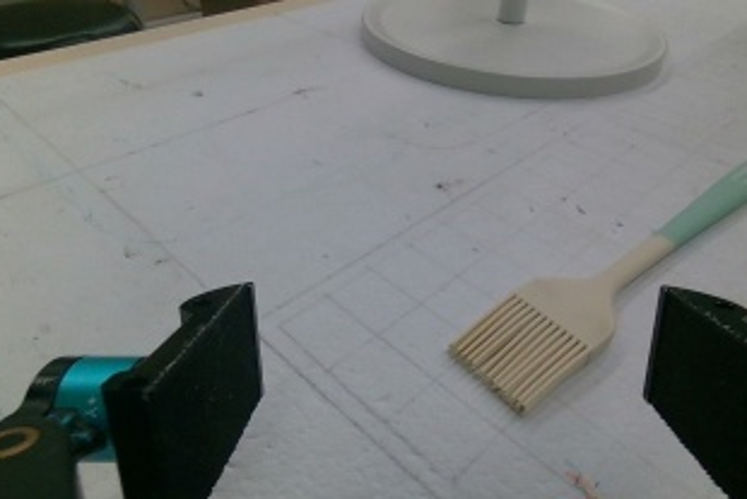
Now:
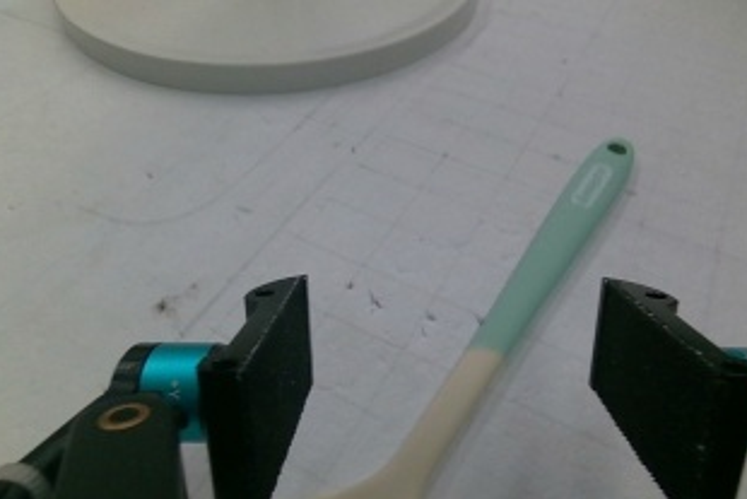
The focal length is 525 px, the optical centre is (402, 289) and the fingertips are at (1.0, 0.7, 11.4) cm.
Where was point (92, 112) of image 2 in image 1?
[387, 88]
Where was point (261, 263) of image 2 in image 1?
[503, 178]
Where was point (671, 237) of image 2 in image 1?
out of view
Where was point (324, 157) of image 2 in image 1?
[544, 134]
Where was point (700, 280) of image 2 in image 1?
out of view
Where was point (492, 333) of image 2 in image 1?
[665, 237]
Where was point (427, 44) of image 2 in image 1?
[623, 84]
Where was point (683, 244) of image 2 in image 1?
out of view
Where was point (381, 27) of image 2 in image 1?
[591, 67]
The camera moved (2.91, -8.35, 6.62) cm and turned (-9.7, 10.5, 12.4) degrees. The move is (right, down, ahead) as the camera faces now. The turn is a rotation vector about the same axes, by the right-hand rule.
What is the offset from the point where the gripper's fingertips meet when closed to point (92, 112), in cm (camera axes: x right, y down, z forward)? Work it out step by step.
Match in image 1: (387, 88)
Lens distortion: small
Without the rotation = (387, 88) rotated by (9.7, -10.5, -12.4) degrees = (225, -10)
Parallax in x = 225 - 92 = 133 px
Pixels from centre = 225 - 402 = -177 px
Depth = (focal length × move right - pixels from centre × move ahead) / parallax = (525 × 2.91 - (-177) × 6.62) / 133 = (1527.75 - (-1171.74)) / 133 = 2699.49 / 133 = 20.3 cm
Right of the camera = (x - centre x) × depth / focal length = (92 - 402) × 20.3 / 525 = -12.0 cm
Down from the camera = (y - centre y) × depth / focal length = (112 - 289) × 20.3 / 525 = -6.8 cm
From the fingertips = (right, down, depth) - fingertips = (-12.0, -6.8, 20.3) - (1.0, 0.7, 11.4) = (-13.0, -7.5, 8.9) cm
Would the fingertips close on that exact spot? no
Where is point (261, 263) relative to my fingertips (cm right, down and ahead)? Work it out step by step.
Match in image 1: (503, 178)
Lens distortion: small
Without the rotation = (503, 178) rotated by (9.7, -10.5, -12.4) degrees = (372, 74)
Parallax in y = 74 - 263 = -189 px
Pixels from centre = 74 - 289 = -215 px
Depth = (focal length × move down - pixels from centre × move ahead) / parallax = (525 × (-8.35) - (-215) × 6.62) / (-189) = (-4383.75 - (-1423.3)) / (-189) = -2960.45 / (-189) = 15.7 cm
Right of the camera = (x - centre x) × depth / focal length = (261 - 402) × 15.7 / 525 = -4.2 cm
Down from the camera = (y - centre y) × depth / focal length = (263 - 289) × 15.7 / 525 = -0.8 cm
From the fingertips = (right, down, depth) - fingertips = (-4.2, -0.8, 15.7) - (1.0, 0.7, 11.4) = (-5.2, -1.5, 4.3) cm
Would the fingertips close on that exact spot? no
